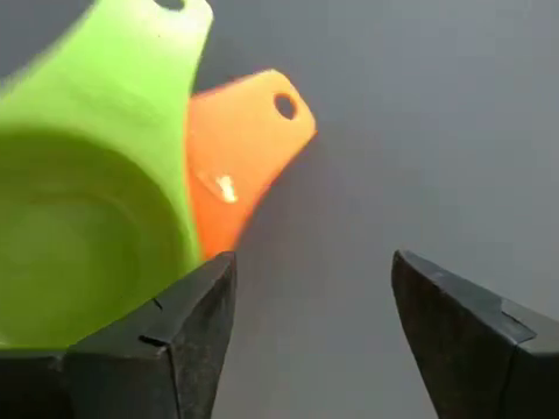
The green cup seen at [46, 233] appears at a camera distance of 113 mm.
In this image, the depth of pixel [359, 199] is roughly 152 mm.
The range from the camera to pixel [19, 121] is 95 mm.
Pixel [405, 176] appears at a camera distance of 151 mm.
